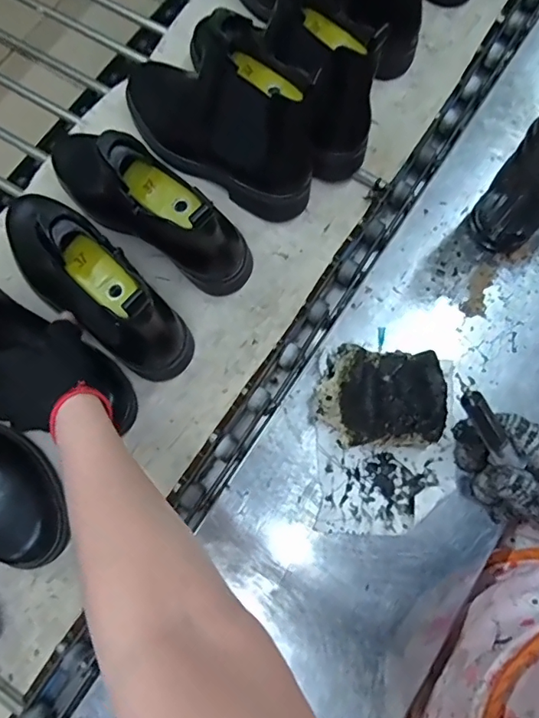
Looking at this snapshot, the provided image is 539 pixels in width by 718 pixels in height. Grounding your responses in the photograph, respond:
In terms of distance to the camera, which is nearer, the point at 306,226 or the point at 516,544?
the point at 516,544

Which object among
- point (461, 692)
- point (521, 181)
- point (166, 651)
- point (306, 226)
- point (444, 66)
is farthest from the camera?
point (444, 66)

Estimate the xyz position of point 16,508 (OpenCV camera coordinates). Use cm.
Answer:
(-22.8, 13.5, 43.8)

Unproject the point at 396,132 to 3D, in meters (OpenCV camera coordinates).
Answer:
(0.150, -0.267, 0.572)

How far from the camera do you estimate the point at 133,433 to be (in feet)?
1.599

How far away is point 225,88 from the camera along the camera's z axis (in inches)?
17.44

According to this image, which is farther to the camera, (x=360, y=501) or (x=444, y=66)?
(x=444, y=66)

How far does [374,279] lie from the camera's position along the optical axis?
495 millimetres

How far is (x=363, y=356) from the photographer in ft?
1.315

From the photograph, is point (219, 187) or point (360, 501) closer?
point (360, 501)

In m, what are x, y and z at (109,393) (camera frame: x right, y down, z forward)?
(-0.153, 0.033, 0.463)

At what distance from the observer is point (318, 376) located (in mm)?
469

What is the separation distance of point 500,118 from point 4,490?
2.106 ft

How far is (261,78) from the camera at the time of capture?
442mm

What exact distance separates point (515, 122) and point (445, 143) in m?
0.076

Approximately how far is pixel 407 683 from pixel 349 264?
16.19 inches

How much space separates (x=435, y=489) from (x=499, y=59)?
53.2cm

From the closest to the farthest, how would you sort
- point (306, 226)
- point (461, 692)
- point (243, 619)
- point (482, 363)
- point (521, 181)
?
point (243, 619) < point (461, 692) < point (521, 181) < point (482, 363) < point (306, 226)

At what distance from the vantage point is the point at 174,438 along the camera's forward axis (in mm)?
491

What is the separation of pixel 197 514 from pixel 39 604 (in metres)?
0.162

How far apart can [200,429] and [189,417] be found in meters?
0.017

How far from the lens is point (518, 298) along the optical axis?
1.609 ft

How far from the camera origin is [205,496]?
0.481m
